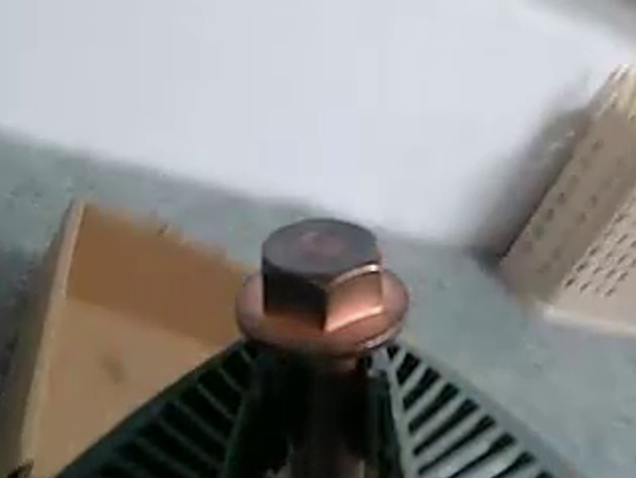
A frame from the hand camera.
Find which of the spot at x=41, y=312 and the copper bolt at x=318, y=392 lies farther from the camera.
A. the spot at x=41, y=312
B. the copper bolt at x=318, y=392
A
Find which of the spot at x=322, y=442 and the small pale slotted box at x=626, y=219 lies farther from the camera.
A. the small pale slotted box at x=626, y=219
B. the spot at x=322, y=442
A
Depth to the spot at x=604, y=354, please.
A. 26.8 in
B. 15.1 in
A
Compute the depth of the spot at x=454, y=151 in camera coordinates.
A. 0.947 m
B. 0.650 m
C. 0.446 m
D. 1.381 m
B
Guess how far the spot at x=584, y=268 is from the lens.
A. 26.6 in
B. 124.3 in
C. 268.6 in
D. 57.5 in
A
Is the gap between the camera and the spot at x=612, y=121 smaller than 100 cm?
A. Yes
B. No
A
